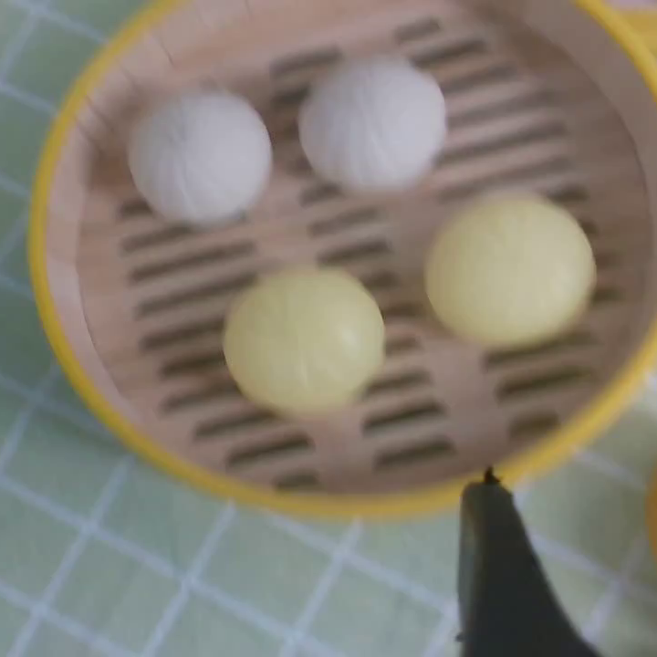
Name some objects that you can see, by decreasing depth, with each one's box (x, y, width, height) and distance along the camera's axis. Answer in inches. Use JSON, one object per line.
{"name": "yellow bun", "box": [223, 268, 162, 146], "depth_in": 11.2}
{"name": "yellow bun", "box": [425, 194, 171, 155], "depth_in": 11.0}

